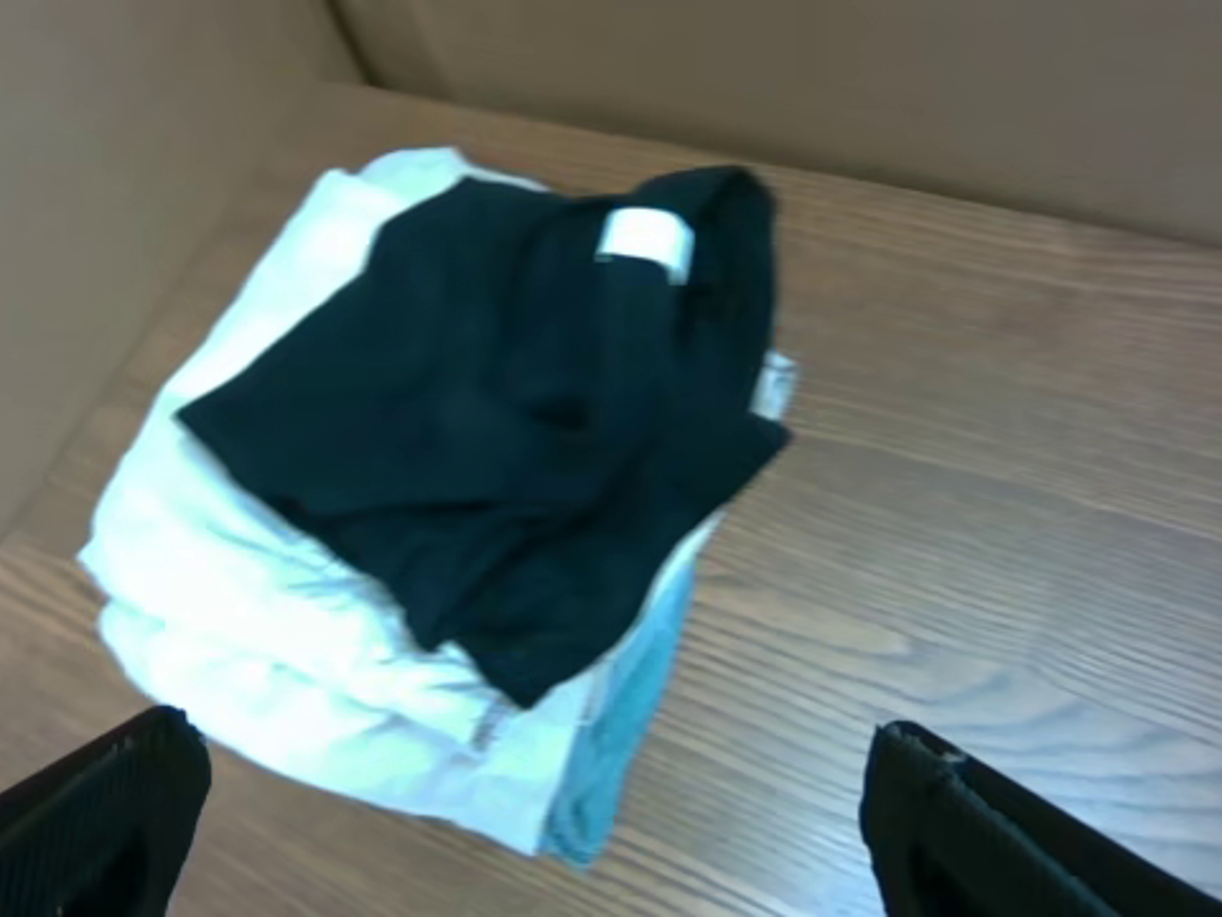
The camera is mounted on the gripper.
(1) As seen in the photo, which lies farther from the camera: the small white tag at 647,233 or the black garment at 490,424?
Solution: small white tag
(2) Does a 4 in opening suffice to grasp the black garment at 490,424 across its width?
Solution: no
